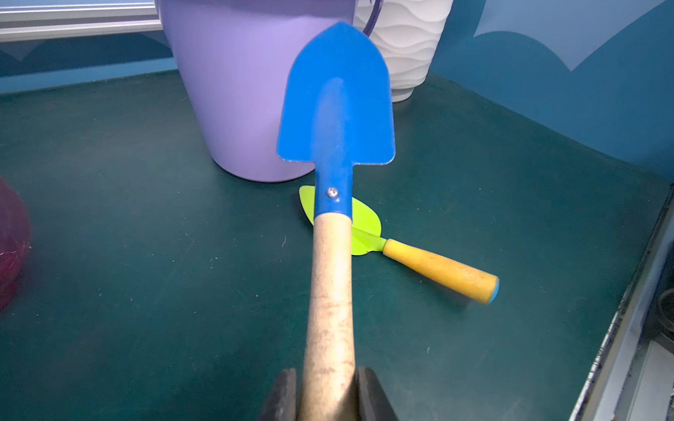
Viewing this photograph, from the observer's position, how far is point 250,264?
0.748ft

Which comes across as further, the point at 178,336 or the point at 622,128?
the point at 622,128

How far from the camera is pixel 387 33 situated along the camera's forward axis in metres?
0.41

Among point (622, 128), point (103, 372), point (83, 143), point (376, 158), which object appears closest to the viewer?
point (376, 158)

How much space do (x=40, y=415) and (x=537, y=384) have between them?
34.6 centimetres

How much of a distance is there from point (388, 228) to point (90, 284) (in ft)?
0.89

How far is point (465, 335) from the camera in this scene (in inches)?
8.43

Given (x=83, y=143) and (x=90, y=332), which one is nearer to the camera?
(x=90, y=332)

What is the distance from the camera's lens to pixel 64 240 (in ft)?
0.72

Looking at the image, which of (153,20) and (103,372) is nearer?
(103,372)

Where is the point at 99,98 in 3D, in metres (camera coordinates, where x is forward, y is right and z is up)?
(0.367, -0.344, 0.152)

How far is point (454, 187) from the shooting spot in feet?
1.12

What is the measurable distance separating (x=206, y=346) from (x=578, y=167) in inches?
22.09

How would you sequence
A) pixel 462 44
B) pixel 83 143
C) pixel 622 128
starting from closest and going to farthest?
1. pixel 83 143
2. pixel 622 128
3. pixel 462 44

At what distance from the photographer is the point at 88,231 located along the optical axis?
0.23 metres

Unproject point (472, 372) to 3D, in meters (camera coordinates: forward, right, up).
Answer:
(0.196, 0.107, -0.120)

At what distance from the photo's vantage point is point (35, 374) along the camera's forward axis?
0.15 meters

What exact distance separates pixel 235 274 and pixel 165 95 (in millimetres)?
331

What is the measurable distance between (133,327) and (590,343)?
38.5 cm

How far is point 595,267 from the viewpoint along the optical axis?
287 millimetres

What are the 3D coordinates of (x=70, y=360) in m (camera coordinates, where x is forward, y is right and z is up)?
(0.163, -0.184, -0.096)

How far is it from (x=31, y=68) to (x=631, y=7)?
2.946 ft

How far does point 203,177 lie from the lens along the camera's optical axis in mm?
291
